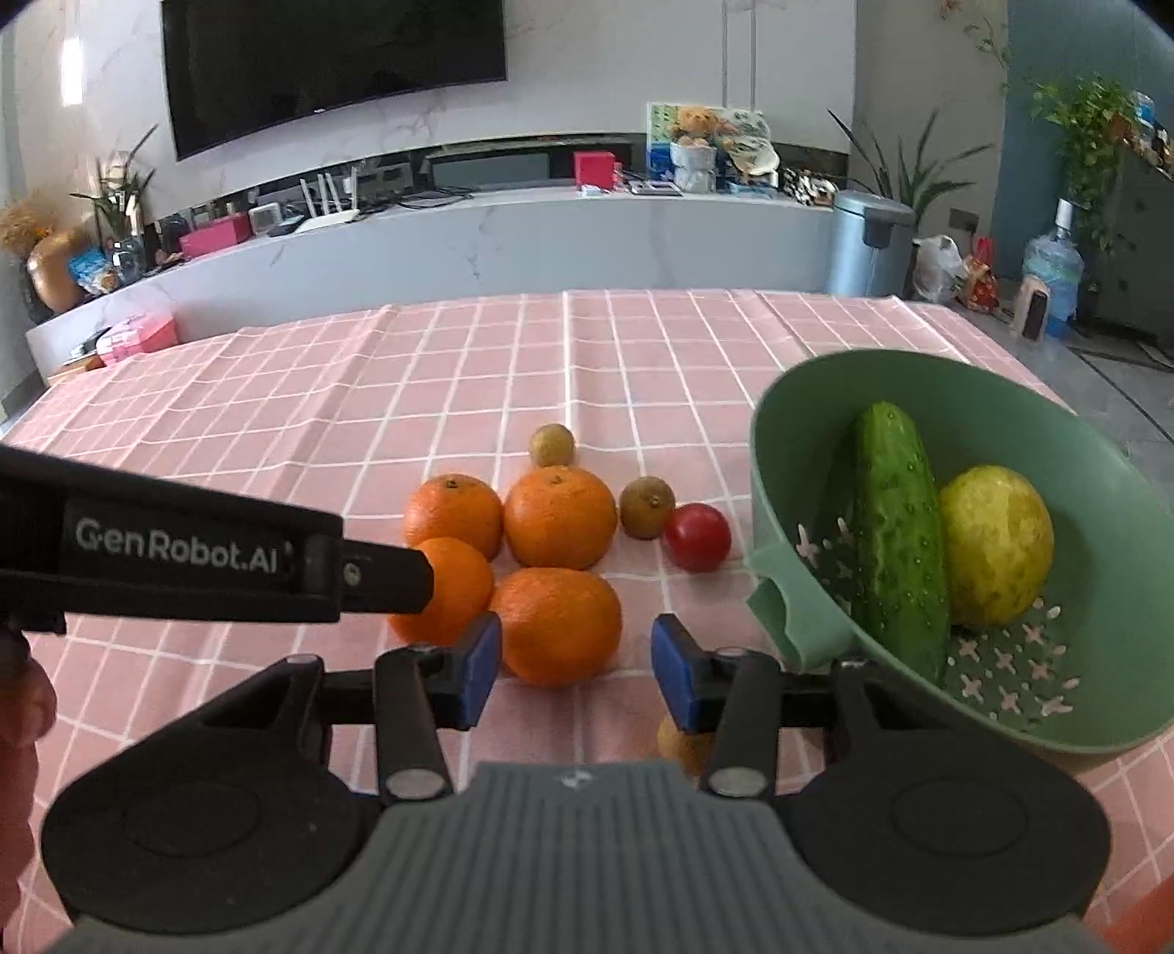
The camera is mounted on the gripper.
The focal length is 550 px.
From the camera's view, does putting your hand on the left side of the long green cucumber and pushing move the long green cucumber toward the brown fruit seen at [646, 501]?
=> no
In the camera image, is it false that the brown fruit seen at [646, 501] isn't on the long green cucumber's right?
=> no
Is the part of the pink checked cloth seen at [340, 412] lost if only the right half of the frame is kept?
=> yes
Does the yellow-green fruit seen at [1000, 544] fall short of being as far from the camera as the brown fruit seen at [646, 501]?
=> yes
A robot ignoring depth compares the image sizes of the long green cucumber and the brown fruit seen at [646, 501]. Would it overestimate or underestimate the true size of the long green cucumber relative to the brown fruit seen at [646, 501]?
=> overestimate
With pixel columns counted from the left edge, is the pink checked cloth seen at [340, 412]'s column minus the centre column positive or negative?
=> negative
